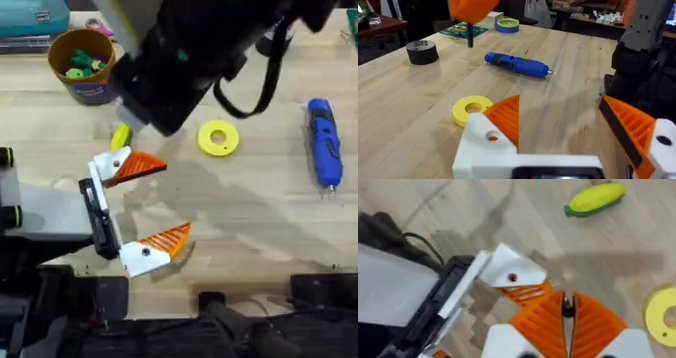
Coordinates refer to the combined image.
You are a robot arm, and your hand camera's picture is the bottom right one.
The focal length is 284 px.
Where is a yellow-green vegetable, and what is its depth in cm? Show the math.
Position in the image: (595, 198)
Edges: (564, 211), (624, 187)
Size in pixels = √((624 − 564)² + (211 − 187)²) = 65 px
Real size ≈ 9.1 cm
Distance = focal length × real size ÷ size in pixels = 284 × 9.1 ÷ 65 = 39.8 cm
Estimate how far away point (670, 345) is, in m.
0.428
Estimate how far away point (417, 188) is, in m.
0.439
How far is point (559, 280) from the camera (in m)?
0.443
